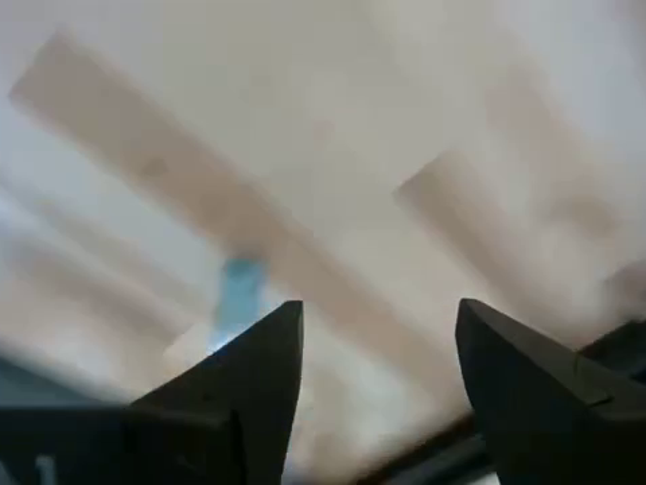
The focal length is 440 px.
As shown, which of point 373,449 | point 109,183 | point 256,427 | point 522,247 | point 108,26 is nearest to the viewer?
point 256,427

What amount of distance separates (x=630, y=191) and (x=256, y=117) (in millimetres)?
219

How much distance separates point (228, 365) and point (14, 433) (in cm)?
3.6

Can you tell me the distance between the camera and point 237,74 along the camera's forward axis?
0.622 feet

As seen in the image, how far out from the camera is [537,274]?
0.28m

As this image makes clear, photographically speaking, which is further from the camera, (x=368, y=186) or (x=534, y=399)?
(x=368, y=186)

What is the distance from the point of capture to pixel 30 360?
0.28 m

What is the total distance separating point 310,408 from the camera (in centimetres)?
35.1

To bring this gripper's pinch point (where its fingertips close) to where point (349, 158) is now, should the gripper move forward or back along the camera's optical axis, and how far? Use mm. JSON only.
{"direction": "forward", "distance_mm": 111}

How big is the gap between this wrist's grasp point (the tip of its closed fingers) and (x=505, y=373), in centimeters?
3.5

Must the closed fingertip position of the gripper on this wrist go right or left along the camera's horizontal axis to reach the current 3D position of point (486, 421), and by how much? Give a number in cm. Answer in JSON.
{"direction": "right", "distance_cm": 1.8}

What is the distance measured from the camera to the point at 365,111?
20.5 cm

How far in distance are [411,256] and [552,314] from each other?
131 millimetres

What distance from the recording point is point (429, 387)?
1.150 ft

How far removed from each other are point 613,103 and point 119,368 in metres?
0.33

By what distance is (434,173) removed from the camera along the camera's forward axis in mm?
229

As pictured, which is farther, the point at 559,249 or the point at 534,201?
the point at 559,249

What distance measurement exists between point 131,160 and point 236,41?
75 mm

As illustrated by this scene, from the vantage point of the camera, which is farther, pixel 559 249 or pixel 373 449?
pixel 373 449

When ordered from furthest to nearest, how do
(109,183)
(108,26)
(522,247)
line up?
(522,247) → (109,183) → (108,26)

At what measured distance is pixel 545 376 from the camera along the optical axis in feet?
0.22

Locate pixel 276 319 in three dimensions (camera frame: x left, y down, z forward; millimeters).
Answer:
(10, 16, 93)

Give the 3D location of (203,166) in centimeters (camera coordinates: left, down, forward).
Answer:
(5.7, -3.7, 21.4)

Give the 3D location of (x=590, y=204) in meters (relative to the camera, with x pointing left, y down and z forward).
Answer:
(-0.159, -0.023, 0.252)

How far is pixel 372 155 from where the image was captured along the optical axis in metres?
0.22

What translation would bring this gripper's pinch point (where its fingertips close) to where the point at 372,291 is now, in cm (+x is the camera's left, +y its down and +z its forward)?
(-1.6, 1.1, 16.9)

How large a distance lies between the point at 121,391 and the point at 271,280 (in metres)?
0.15
